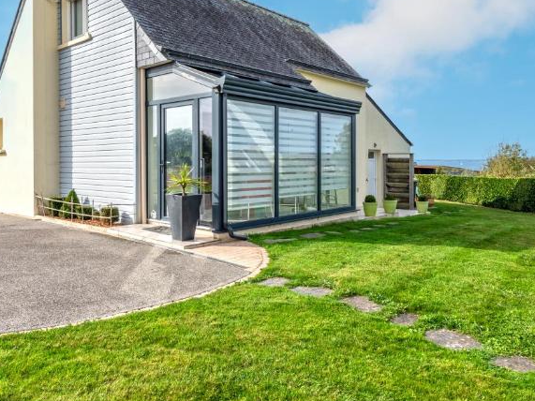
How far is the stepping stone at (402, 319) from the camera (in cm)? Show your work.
Opposite edges: (391, 318), (417, 320)
Real size: about 29.2 cm
Apparent size = sqrt((417 - 391)^2 + (320 - 318)^2) = 26 px
Focal length: about 430 px
Distance = focal length * real size / apparent size = 430 * 29.2 / 26 = 482.9 cm
